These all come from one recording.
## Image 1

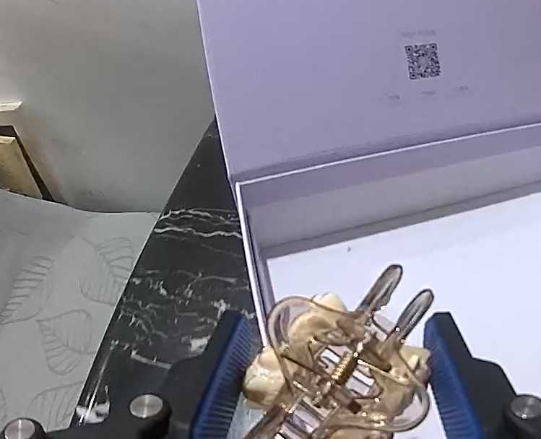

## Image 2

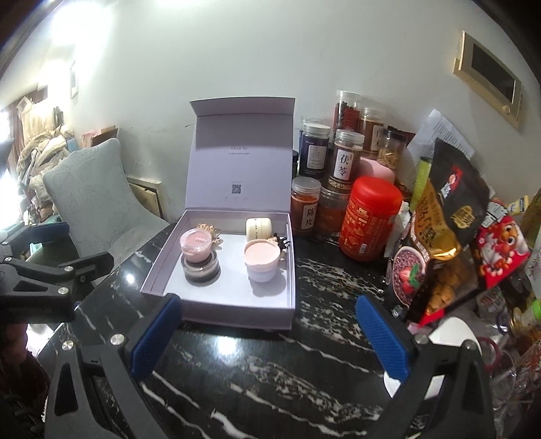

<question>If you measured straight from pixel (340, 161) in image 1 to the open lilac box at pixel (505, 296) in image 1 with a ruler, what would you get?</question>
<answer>11.8 cm.</answer>
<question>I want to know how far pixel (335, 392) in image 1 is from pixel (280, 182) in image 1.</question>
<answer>14.6 cm.</answer>
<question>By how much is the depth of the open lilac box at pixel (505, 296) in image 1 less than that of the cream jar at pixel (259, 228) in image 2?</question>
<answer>17.0 cm.</answer>
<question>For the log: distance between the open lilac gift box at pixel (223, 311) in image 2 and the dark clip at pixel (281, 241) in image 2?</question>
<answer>16.4 cm.</answer>
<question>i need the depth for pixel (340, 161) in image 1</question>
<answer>22.8 cm.</answer>
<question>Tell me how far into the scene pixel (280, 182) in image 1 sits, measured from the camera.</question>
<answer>23.0 cm.</answer>
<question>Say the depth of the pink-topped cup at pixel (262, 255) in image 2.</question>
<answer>32.3 cm.</answer>
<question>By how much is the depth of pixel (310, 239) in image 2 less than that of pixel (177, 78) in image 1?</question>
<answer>8.8 cm.</answer>
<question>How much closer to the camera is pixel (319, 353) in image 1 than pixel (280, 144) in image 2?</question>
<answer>30.6 cm.</answer>
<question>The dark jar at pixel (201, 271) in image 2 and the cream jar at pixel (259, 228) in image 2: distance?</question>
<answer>13.2 cm.</answer>
